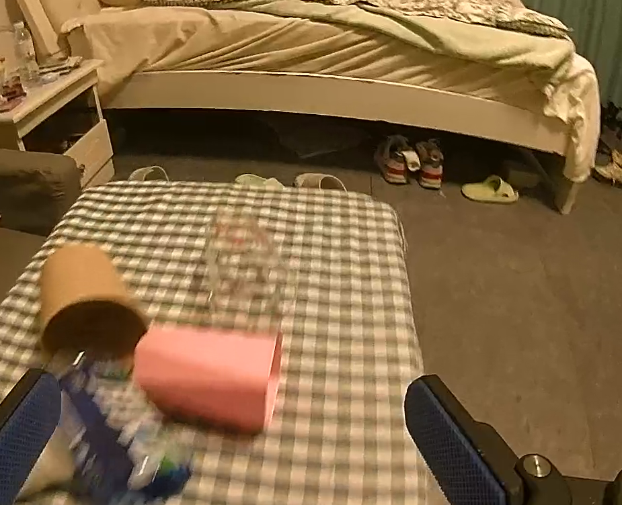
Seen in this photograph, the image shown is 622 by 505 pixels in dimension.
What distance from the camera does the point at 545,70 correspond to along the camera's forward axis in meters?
1.10

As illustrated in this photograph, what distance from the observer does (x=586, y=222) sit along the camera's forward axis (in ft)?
4.71

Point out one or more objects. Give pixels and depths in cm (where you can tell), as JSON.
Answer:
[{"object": "clear cup", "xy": [241, 268]}, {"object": "blue plastic bag", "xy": [121, 442], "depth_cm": 19.3}, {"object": "pink cup", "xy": [212, 382], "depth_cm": 24.5}]

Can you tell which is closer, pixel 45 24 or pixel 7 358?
pixel 7 358

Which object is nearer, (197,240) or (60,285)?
(60,285)

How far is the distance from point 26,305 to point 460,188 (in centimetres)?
148.0

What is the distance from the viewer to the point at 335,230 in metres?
0.45

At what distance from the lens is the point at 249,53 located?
121.3 cm

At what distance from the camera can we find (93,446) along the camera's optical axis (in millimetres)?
191

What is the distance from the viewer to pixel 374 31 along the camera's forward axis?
3.735 feet

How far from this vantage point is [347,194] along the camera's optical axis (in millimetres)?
503

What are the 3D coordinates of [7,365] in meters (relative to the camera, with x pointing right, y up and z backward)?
(-0.258, -0.101, -0.278)

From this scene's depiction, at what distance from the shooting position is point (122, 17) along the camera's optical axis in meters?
1.17

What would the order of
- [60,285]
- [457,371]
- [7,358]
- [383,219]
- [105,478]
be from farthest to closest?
[457,371], [383,219], [7,358], [60,285], [105,478]

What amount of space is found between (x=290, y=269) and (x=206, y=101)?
1.10 meters

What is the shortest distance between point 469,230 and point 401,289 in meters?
1.04

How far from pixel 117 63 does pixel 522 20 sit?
1.39m

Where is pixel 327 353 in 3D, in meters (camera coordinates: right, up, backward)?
(0.015, -0.082, -0.331)
